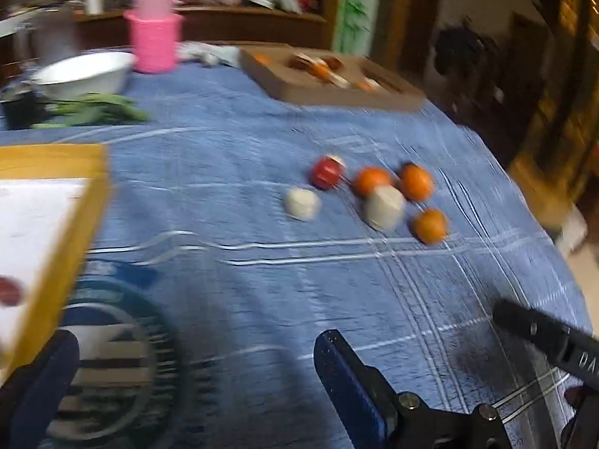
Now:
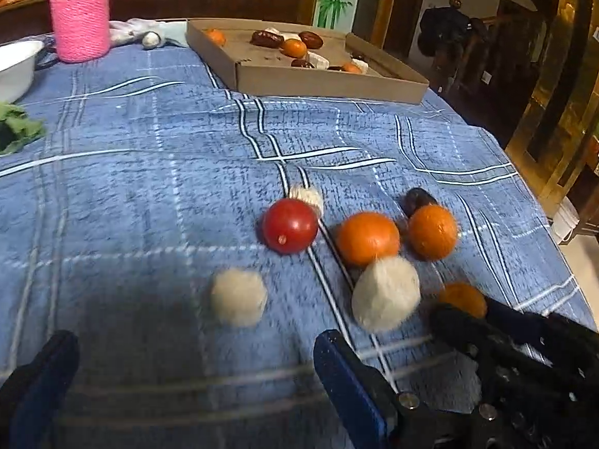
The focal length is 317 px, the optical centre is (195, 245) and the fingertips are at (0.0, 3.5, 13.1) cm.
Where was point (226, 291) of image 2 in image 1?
[296, 196]
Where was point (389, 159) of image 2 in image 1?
[389, 146]
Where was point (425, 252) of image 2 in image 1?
[412, 196]
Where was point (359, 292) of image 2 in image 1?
[368, 205]
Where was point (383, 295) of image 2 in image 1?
[383, 201]
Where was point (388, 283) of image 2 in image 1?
[385, 196]
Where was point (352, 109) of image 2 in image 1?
[364, 115]
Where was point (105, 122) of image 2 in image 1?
[196, 114]
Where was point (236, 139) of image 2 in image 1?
[287, 130]
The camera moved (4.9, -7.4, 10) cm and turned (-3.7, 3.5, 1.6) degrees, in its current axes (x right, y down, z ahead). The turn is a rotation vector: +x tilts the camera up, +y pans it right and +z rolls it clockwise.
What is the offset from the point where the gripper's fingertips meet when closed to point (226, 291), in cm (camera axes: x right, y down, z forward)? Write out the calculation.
Same point in image 1: (296, 196)
Lens distortion: small
With the camera's turn undone = (296, 196) rotated by (3.7, -3.5, -1.6) degrees = (274, 173)
Parallax in y = 173 - 291 = -118 px
Pixels from centre = 173 - 245 = -72 px
Depth = (focal length * move down - pixels from centre * move ahead) / parallax = (317 * (-7.4) - (-72) * 10) / (-118) = (-2345.8 - (-720)) / (-118) = -1625.8 / (-118) = 13.8 cm
Right of the camera = (x - centre x) * depth / focal length = (226 - 195) * 13.8 / 317 = 1.3 cm
Down from the camera = (y - centre y) * depth / focal length = (291 - 245) * 13.8 / 317 = 2.0 cm
From the fingertips = (right, down, depth) - fingertips = (1.3, 2.0, 13.8) - (0.0, 3.5, 13.1) = (1.3, -1.5, 0.7) cm
Would the fingertips close on that exact spot? maybe
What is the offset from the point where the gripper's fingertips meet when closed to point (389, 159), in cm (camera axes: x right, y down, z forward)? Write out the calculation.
Same point in image 1: (389, 146)
Lens distortion: too large to triangulate
Depth by eye ~ 21.3 cm
Right of the camera ~ 15.5 cm
Down from the camera ~ -6.9 cm
From the fingertips = (right, down, depth) - fingertips = (15.5, -6.9, 21.3) - (0.0, 3.5, 13.1) = (15.5, -10.4, 8.2) cm
Would the fingertips close on that exact spot? no
